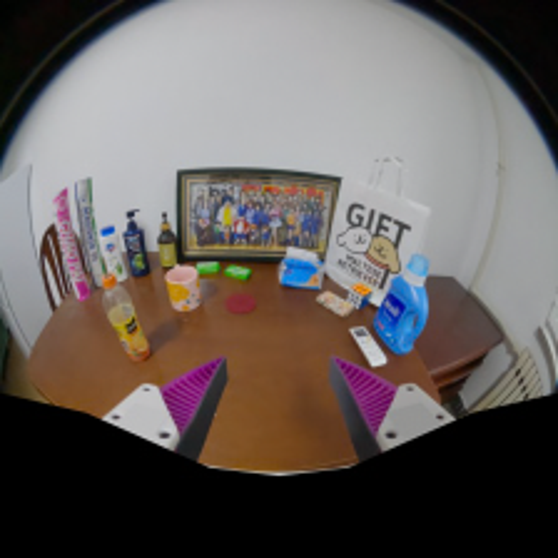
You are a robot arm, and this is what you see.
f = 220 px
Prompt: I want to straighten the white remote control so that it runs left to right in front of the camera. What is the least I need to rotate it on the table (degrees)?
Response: 78

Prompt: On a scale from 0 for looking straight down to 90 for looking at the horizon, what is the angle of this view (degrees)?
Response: 59

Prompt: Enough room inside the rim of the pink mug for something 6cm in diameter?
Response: Yes

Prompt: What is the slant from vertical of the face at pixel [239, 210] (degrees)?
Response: 11

